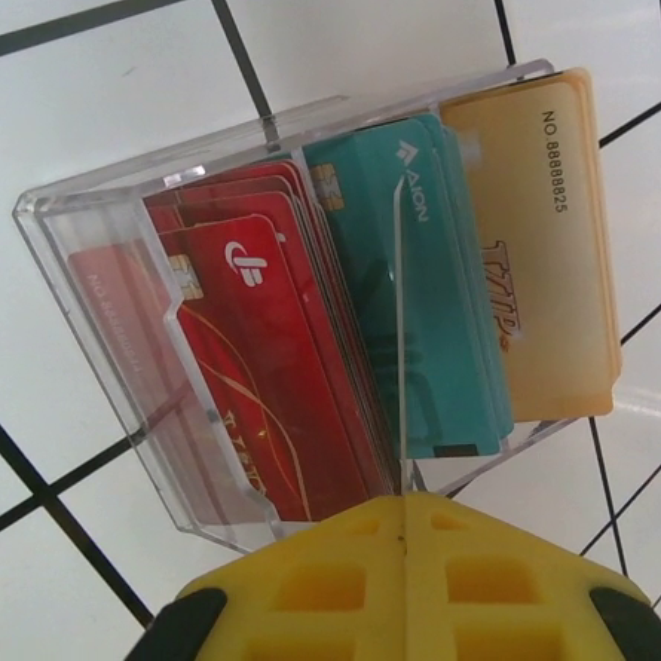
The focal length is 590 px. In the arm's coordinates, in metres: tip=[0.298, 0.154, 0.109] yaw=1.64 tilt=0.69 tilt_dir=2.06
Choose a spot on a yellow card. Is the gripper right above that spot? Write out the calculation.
Yellow card: at (548, 245)
Spot straight below the gripper: (258, 421)
Offset right in the image ≈ 0.071 m
Offset up in the image ≈ 0.037 m
Image right, in the arm's axes = (cos(yaw), sin(yaw)) = (cos(1.64), sin(1.64)) = (-0.069, 0.998)
Image up, in the arm's axes = (-sin(yaw), cos(yaw)) = (-0.998, -0.069)
Move = offset right * image right + offset up * image up = 0.071 * (-0.069, 0.998) + 0.037 * (-0.998, -0.069) = (-0.042, 0.068) m
Target = tip + move = (0.298, 0.154) + (-0.042, 0.068) = (0.256, 0.222) m
Distance to move = sqrt((-0.042)^2 + 0.068^2) = 0.080 m
Lined up (within 0.02 m)? 0.080 >= 0.02, so no
